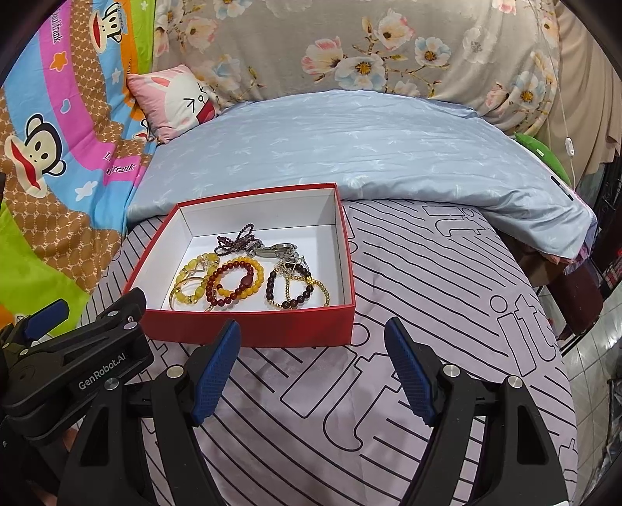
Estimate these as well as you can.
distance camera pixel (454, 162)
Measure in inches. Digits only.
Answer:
16.4
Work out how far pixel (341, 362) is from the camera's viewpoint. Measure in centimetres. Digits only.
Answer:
20.1
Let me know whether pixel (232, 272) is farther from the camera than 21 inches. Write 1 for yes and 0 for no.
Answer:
0
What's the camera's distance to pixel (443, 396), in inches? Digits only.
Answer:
2.5
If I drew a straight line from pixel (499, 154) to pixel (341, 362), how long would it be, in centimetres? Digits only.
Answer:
73.2
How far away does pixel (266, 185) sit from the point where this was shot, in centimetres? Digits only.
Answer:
36.1
